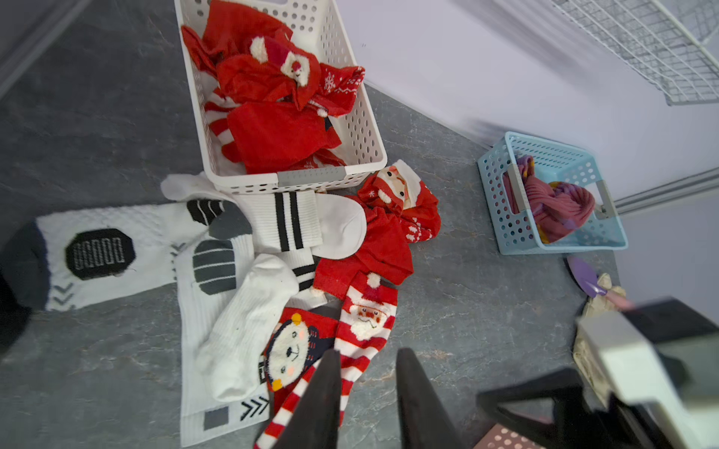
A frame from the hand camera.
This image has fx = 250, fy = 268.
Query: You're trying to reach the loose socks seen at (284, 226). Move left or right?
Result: Left.
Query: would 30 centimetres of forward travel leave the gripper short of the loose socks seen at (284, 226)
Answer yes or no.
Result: No.
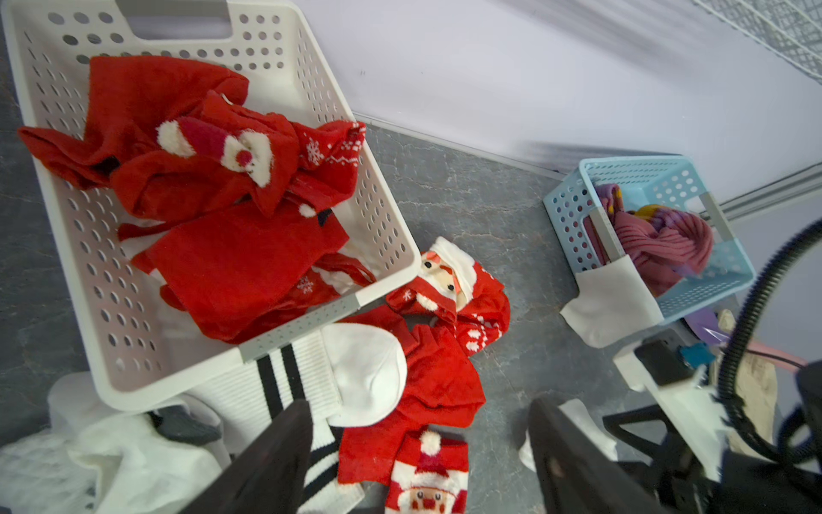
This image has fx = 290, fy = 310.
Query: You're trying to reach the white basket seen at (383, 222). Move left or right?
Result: Left.
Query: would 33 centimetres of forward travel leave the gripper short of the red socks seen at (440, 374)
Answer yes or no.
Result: No.
